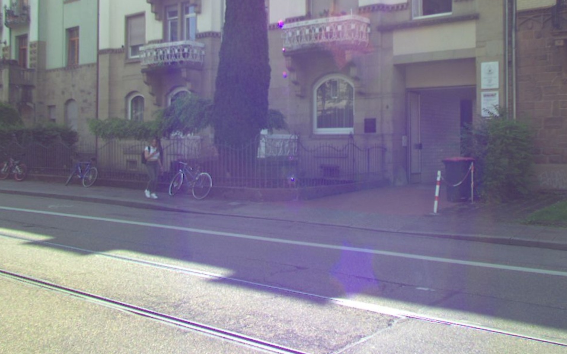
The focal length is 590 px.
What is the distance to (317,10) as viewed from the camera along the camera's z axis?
20.7 m

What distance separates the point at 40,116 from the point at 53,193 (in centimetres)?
1571

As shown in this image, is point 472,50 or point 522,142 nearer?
point 522,142

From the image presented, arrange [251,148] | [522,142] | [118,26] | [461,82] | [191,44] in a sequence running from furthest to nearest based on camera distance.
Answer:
1. [118,26]
2. [191,44]
3. [461,82]
4. [251,148]
5. [522,142]

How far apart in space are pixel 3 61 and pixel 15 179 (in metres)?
14.9

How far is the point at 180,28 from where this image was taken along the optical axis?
24783mm

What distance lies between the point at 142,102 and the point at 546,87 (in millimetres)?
18527

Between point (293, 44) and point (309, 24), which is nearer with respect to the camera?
point (309, 24)

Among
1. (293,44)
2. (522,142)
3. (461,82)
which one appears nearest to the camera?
(522,142)

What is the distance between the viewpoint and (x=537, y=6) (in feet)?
53.4

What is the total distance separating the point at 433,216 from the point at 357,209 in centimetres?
203

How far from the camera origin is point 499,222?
11.4m

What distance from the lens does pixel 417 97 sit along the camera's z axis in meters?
20.2

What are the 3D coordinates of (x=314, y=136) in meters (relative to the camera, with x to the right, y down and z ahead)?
(1.08, -1.39, 20.60)

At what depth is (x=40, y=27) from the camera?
31.5 meters

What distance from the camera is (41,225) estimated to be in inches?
437

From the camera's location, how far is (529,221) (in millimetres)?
11223

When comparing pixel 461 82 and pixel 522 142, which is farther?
pixel 461 82

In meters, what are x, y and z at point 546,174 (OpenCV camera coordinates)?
(7.24, -0.08, 16.35)

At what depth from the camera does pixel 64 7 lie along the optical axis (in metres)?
30.6

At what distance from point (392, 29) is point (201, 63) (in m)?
8.60

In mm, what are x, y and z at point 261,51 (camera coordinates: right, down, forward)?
(-598, -3397, 16134)

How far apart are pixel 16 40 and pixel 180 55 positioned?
14403 millimetres
